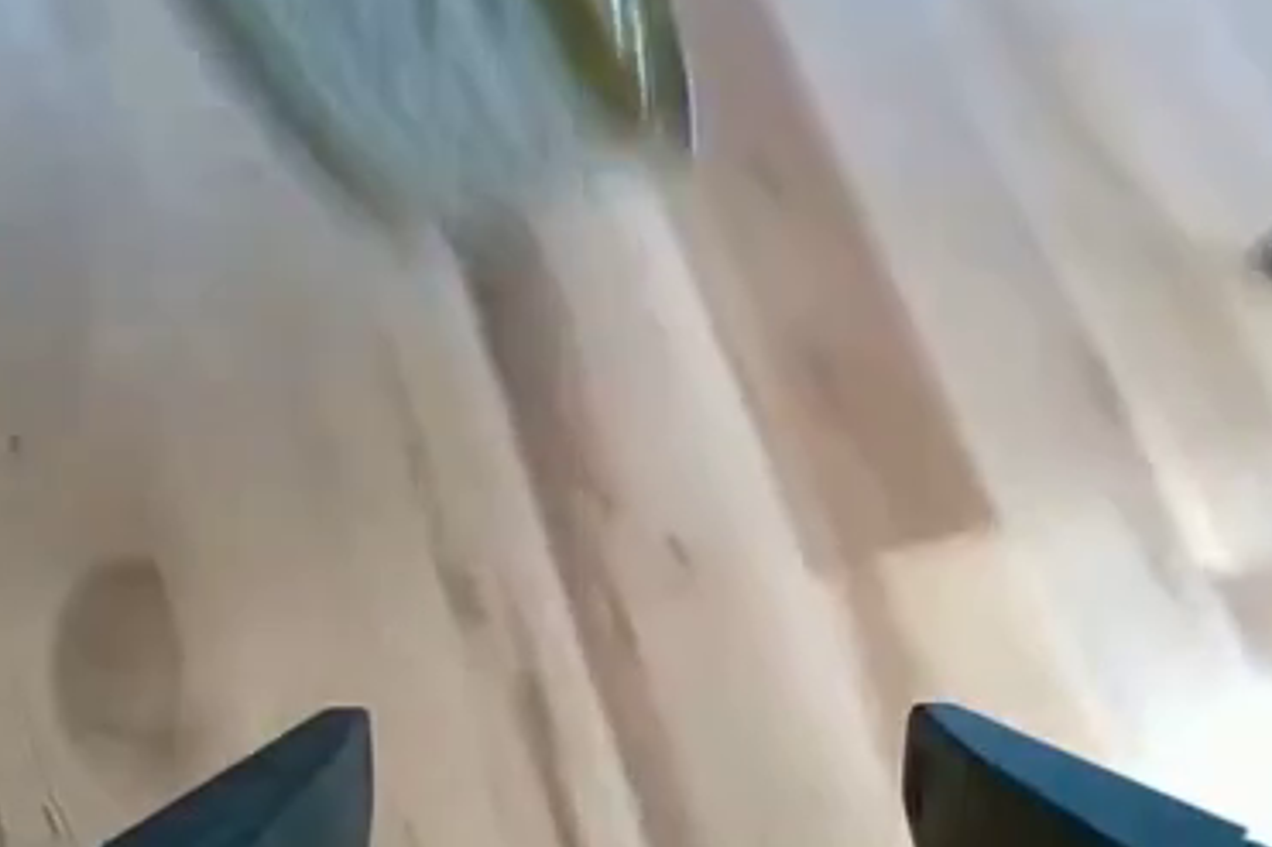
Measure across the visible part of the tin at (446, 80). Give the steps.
Physical size ~ 8.7 cm
Endpoints: (241, 80), (687, 80)
Size in pixels = 687 - 241 = 446 px
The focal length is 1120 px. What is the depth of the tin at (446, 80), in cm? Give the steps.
Depth = focal length * physical size / size in pixels = 1120 * 8.7 / 446 = 21.8 cm
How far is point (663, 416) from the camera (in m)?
0.193
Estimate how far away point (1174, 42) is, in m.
0.279
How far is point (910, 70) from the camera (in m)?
0.245
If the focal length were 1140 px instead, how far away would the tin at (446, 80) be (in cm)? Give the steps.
Depth = focal length * physical size / size in pixels = 1140 * 8.7 / 446 = 22.2 cm
